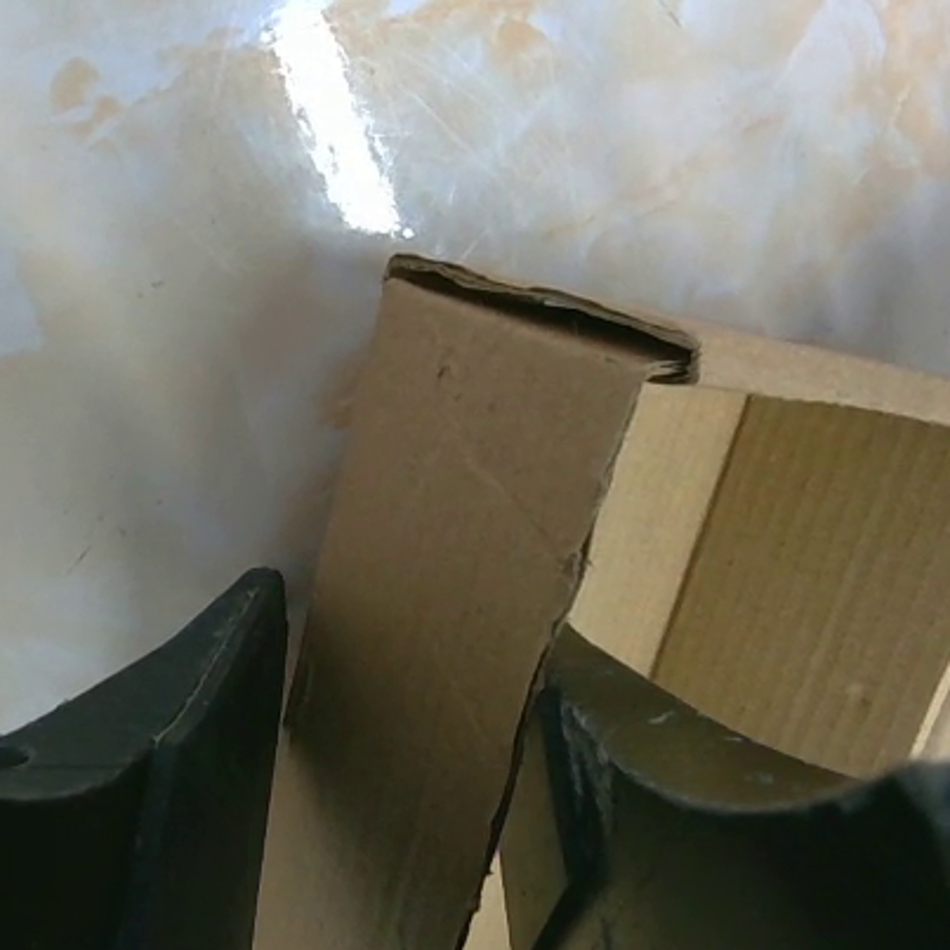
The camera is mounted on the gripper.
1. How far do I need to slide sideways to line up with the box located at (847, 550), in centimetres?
right by 8.5 centimetres
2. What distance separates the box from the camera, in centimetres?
16.4 centimetres
